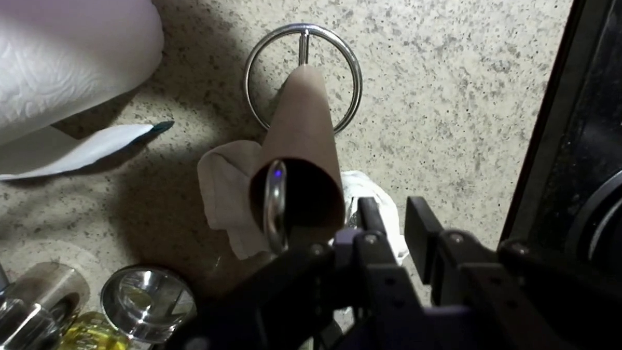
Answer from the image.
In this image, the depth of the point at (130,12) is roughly 34.4 centimetres.
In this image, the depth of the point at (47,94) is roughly 24.3 centimetres.
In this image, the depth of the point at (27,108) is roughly 22.9 centimetres.
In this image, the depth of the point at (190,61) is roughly 42.7 centimetres.
